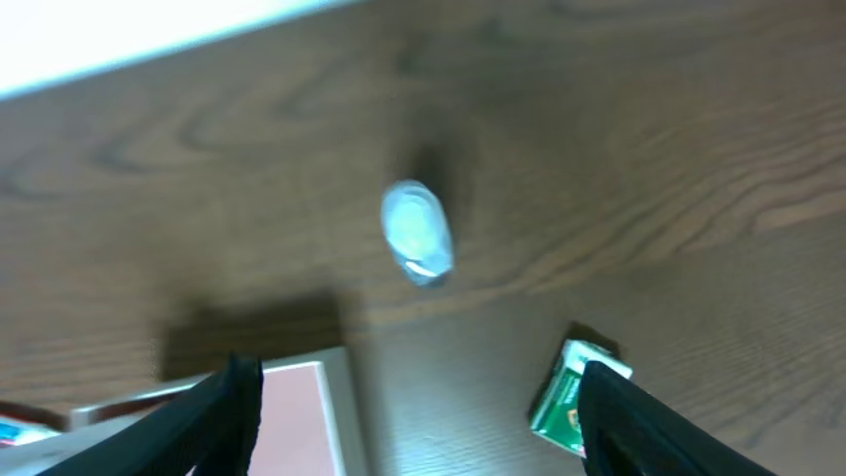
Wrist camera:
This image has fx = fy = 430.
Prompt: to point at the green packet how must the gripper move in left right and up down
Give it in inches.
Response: Shift 4.6 in to the right and 9.0 in down.

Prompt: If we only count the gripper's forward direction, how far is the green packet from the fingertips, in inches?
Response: 7.6 in ahead.

